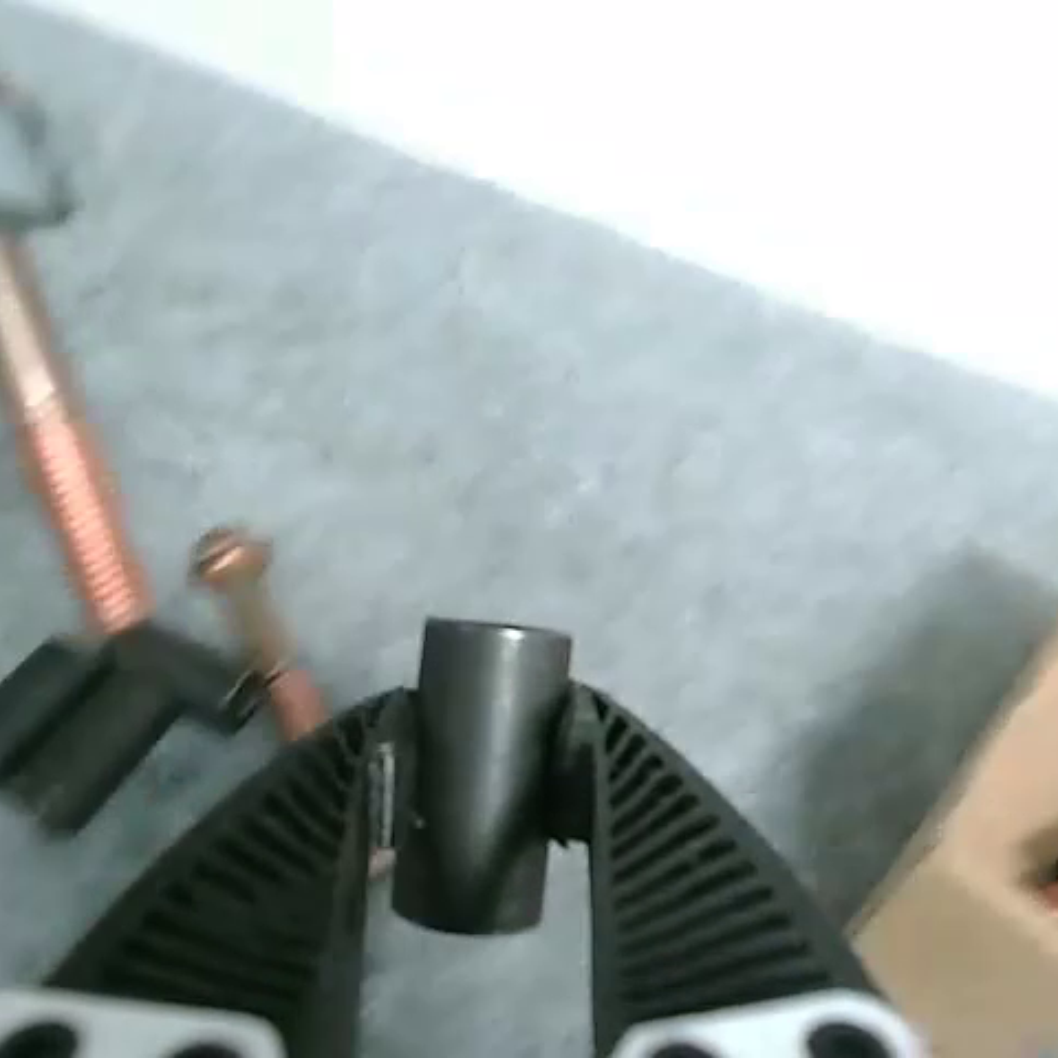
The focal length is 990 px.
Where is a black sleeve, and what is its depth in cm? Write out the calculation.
Position in the image: (472, 783)
Edges: (464, 934), (503, 625)
Size in pixels = √((503 − 464)² + (934 − 625)²) = 311 px
Physical size ≈ 3.7 cm
Distance = focal length × physical size / size in pixels = 990 × 3.7 / 311 = 11.8 cm
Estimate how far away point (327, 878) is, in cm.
9.2
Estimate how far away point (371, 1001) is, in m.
0.189
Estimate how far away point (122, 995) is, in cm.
7.5
